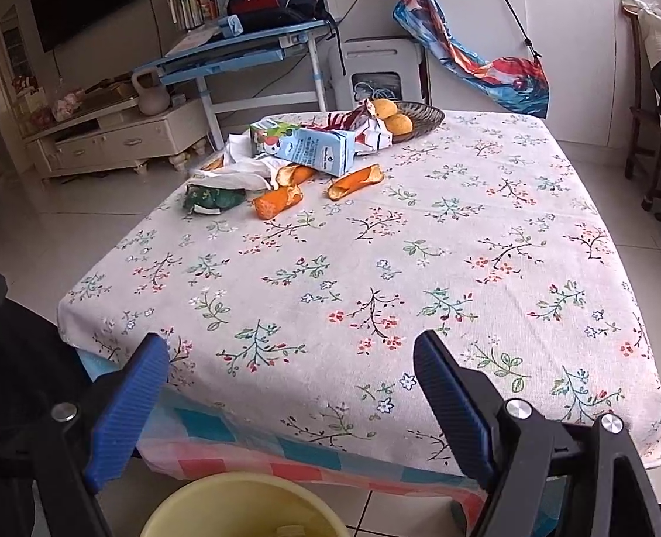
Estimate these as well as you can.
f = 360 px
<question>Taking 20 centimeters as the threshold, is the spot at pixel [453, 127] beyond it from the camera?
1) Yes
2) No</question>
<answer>1</answer>
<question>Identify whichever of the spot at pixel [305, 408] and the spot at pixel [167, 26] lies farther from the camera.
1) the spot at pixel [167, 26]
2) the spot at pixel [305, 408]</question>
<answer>1</answer>
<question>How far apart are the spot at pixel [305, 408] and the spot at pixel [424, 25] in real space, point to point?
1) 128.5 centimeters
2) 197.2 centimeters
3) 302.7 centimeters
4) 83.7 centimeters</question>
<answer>1</answer>
